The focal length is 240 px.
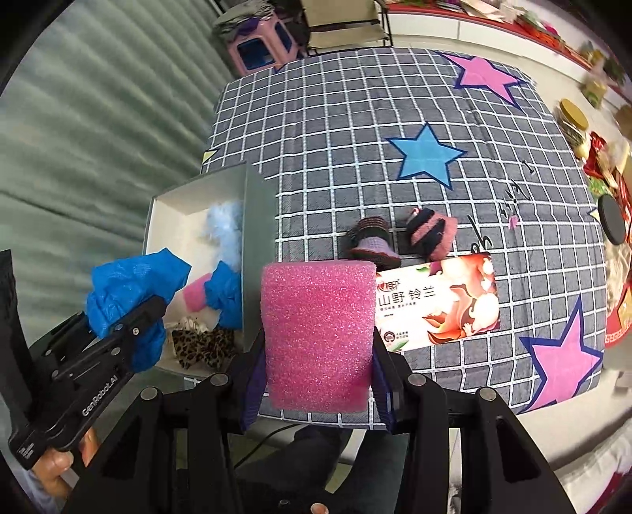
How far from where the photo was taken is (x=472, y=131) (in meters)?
0.312

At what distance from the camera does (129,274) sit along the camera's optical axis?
0.137 metres

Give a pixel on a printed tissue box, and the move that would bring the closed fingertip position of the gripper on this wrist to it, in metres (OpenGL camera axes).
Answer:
[439,300], offset (0.128, 0.004, -0.107)

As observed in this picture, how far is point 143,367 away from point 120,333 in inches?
1.79

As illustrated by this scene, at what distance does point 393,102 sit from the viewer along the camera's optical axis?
14.10 inches

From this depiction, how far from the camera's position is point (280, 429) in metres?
0.812

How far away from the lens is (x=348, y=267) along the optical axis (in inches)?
3.74

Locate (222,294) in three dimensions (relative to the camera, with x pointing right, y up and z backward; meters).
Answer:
(-0.121, -0.031, -0.291)

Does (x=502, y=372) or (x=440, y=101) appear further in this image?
(x=440, y=101)

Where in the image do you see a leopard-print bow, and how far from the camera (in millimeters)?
(203, 346), 292 millimeters

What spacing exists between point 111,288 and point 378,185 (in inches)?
13.75

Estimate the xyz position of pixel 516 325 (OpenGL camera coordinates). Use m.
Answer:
(0.280, -0.079, -0.253)

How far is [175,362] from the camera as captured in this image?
1.058 feet

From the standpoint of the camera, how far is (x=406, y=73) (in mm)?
360

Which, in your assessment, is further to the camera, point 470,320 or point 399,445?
point 399,445

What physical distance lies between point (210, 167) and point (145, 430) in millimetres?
496

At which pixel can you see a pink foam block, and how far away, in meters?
[319, 332], 0.096 meters

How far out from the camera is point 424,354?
0.283 metres

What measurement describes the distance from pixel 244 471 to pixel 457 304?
1.323ft

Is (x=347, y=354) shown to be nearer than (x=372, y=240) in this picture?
Yes
